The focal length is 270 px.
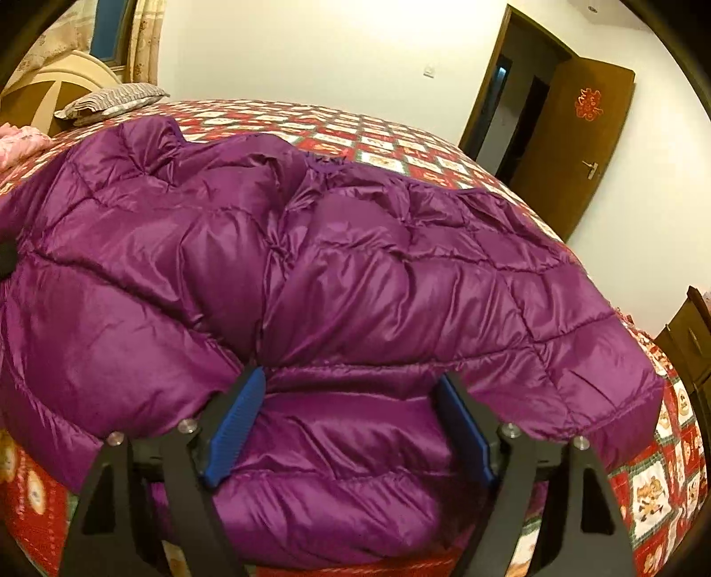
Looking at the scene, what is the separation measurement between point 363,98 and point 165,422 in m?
2.268

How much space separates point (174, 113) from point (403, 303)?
3.140ft

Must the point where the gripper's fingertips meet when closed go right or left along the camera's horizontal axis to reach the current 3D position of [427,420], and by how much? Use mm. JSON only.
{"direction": "right", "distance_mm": 29}

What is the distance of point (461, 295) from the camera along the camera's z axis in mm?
118

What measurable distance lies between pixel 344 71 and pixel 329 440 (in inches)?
89.34

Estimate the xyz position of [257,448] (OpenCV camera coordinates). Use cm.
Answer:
(-3.0, 4.8, 7.6)

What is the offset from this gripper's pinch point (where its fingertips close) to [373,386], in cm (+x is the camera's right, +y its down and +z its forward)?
(0.9, -0.4, -2.7)

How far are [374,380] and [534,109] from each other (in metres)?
4.499

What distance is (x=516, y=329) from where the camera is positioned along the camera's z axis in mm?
114

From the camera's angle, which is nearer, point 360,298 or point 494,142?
point 360,298

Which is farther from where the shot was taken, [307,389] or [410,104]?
[410,104]

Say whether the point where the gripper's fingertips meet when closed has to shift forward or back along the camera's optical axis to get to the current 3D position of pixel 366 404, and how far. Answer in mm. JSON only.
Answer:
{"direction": "back", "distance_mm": 32}

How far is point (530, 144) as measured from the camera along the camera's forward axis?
1.928 meters

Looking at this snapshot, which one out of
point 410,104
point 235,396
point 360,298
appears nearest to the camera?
point 235,396

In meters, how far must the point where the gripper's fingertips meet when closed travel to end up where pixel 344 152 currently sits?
0.409

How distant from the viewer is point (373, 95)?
164.0 centimetres

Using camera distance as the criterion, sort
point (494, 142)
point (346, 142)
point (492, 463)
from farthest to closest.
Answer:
point (494, 142) → point (346, 142) → point (492, 463)

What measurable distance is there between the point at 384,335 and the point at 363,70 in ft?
7.343

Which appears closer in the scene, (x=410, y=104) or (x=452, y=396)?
(x=452, y=396)

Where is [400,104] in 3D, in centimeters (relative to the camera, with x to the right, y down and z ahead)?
(41.6, -156.1, 169.1)

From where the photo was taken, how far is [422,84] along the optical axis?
5.096 ft

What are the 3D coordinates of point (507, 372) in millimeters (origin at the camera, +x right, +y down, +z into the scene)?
(72, 32, 105)

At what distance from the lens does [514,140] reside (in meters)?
2.979

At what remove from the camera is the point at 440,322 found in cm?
11.0

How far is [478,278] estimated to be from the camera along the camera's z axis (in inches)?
4.94

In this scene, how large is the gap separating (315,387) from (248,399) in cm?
2.7

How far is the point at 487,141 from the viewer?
10.271 feet
